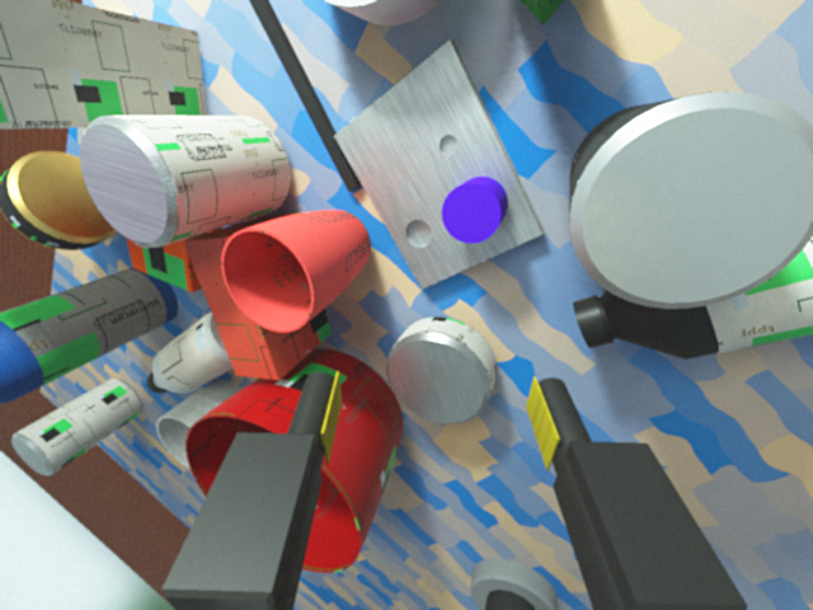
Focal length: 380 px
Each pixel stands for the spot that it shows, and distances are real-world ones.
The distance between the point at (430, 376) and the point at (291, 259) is 14.1cm.
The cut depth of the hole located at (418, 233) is 0.5cm.
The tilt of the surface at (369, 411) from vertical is 8°.
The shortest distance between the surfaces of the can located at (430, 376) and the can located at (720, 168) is 11.2cm.
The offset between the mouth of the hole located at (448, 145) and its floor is 0.3cm.
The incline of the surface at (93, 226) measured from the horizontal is 90°.
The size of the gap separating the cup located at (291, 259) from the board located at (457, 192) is 1.9cm.
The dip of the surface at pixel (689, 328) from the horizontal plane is 2°.
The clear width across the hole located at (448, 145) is 1.2cm.
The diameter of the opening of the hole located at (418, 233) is 2.0cm.
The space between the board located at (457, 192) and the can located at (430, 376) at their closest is 2.6cm.
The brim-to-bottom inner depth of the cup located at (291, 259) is 8.6cm.
